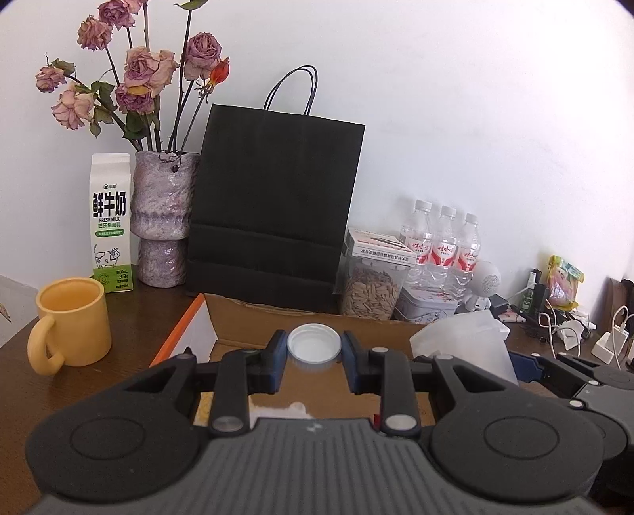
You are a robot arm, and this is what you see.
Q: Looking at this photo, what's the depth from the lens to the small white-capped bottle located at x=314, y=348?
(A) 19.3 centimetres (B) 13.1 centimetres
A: B
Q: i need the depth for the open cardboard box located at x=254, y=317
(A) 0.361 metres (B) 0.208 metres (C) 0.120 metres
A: A
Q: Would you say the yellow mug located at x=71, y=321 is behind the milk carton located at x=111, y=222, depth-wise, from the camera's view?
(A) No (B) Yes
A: A
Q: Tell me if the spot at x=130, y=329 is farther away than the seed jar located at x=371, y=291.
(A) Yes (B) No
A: B
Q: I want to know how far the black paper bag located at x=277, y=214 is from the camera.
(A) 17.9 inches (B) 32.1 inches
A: A
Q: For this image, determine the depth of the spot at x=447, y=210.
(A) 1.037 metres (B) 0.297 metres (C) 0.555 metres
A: C
